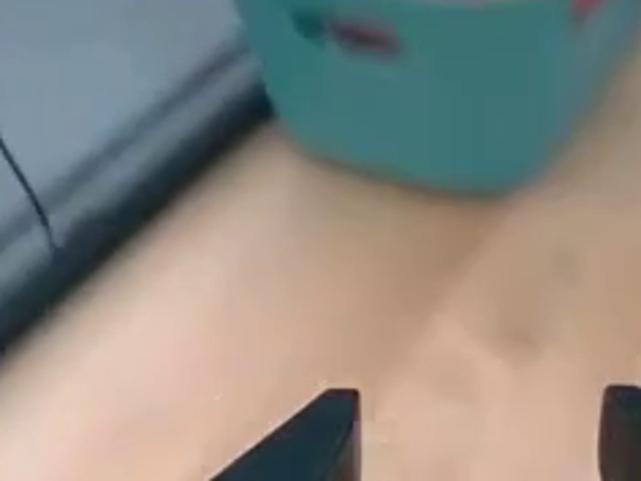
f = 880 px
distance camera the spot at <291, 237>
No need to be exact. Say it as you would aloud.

forty-four centimetres

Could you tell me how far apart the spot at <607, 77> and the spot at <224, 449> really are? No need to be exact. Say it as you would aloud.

thirty-one centimetres

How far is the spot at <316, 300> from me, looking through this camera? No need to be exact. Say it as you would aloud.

forty-one centimetres

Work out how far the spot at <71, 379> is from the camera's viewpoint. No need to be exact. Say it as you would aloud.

thirty-nine centimetres

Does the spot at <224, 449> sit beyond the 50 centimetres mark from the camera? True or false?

false

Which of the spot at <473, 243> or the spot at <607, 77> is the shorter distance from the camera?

the spot at <473, 243>

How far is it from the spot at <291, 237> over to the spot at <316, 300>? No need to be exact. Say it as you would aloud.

five centimetres

